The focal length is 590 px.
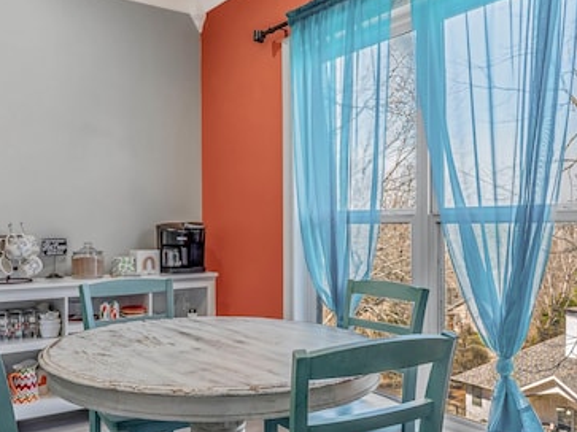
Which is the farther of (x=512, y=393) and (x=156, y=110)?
(x=156, y=110)

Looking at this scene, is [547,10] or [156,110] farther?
[156,110]

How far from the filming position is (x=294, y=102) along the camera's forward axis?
3.21 m

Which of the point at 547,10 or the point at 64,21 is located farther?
the point at 64,21

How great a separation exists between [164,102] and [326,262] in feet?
6.21

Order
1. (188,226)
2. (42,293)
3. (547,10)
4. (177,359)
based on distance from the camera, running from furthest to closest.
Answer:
(188,226) → (42,293) → (547,10) → (177,359)

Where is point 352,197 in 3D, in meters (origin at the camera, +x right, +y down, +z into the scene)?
(0.30, -0.08, 2.90)

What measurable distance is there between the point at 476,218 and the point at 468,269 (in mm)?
198

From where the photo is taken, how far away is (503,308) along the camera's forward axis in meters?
2.18

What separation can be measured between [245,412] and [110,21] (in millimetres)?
3294

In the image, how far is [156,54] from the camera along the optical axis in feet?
13.5

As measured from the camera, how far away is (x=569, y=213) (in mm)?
2184

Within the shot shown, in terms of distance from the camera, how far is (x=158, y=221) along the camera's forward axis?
409 centimetres

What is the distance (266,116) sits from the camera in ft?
12.0

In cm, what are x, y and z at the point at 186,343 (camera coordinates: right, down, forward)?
(-34, 43, 190)

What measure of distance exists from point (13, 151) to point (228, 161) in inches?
53.7

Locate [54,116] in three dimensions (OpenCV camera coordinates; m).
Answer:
(-1.49, -0.63, 3.68)

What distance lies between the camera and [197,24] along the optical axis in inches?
169

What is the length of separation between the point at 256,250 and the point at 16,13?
207 cm

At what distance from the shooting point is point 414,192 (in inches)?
110

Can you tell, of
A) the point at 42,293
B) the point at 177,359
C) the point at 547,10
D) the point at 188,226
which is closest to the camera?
the point at 177,359

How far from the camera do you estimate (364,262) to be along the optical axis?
2.83 m

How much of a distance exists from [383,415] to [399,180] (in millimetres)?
1708
